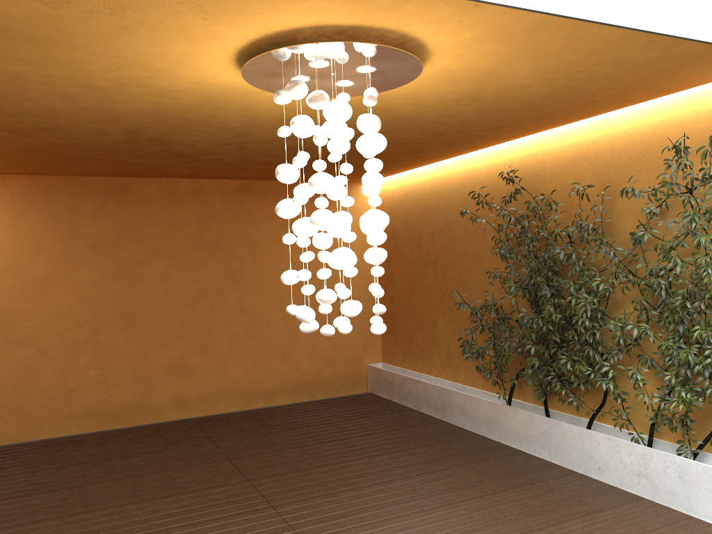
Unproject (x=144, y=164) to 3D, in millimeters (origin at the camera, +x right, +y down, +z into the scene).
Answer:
(-2253, -1091, 6562)

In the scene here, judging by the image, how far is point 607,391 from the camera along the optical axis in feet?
16.6

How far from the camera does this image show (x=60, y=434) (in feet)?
23.3

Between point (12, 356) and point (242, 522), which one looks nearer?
point (242, 522)

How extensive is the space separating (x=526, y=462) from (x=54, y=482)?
4.23 m

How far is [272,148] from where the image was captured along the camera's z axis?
19.5ft

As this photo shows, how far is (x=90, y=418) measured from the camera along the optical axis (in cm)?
723

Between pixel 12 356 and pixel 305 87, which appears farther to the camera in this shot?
pixel 12 356

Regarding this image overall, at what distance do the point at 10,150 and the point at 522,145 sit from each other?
15.7 feet

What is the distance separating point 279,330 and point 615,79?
5435 mm

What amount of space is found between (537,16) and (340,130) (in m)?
1.17

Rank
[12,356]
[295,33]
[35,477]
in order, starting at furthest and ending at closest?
[12,356]
[35,477]
[295,33]

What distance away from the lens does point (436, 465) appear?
18.3 ft

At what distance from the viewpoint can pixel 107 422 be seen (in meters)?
7.31

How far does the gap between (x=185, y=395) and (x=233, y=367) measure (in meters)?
0.69

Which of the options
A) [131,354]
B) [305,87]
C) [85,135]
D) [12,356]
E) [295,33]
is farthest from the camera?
[131,354]

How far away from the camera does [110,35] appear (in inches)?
115

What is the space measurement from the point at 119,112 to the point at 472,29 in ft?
8.55

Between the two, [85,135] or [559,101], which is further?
[85,135]

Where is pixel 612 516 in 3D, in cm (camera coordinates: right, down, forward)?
(181, 176, 435)

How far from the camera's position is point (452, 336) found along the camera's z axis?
7286 millimetres

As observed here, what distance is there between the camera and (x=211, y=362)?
785 centimetres

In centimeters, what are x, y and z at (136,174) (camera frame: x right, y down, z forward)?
(-257, -109, 721)
